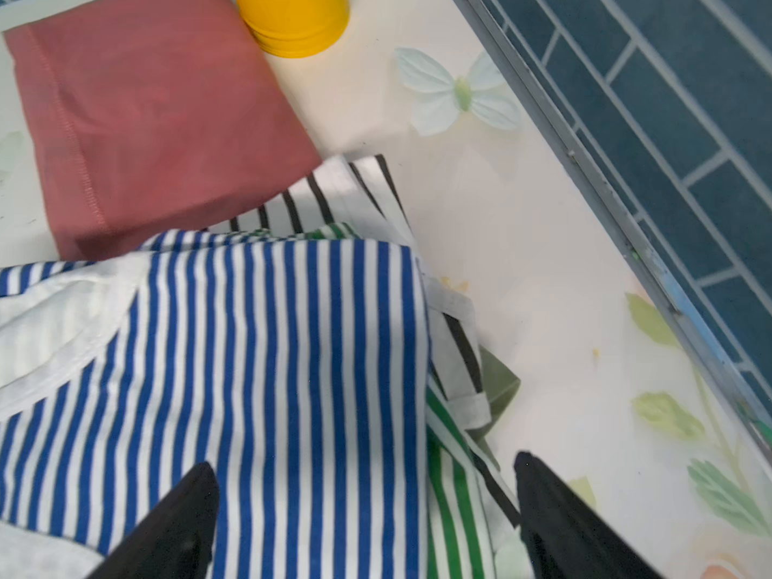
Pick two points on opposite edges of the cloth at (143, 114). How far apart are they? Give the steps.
Physical size ≈ 18.0 cm
Opposite edges: (35, 154), (269, 68)
Size in the image = √((269 - 35)² + (154 - 68)²) = 249 px
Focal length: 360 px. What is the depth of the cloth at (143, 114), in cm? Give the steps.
Distance from the camera = focal length × physical size / size in the image = 360 × 18.0 / 249 = 26.0 cm
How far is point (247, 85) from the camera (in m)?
0.275
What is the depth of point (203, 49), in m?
0.284
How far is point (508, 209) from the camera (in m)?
0.267
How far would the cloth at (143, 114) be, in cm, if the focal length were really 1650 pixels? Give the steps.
Distance from the camera = focal length × physical size / size in the image = 1650 × 18.0 / 249 = 119.3 cm
